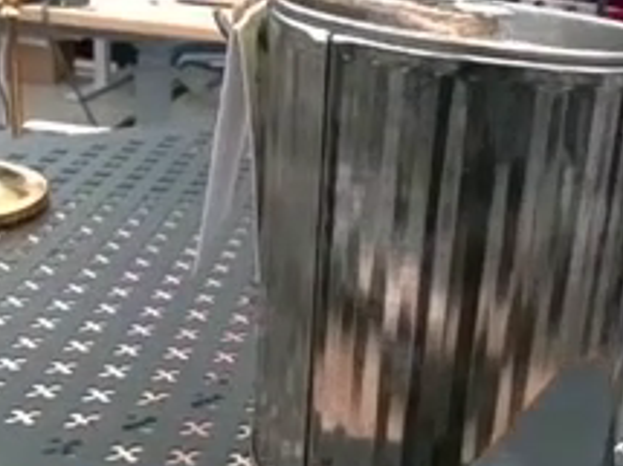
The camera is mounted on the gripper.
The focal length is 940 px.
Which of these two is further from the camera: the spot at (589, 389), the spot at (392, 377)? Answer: The spot at (392, 377).
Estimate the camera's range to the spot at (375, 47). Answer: 14.6 cm.
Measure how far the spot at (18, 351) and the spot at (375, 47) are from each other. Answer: 13.2 cm.
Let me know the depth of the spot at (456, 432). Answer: 16.0 cm.
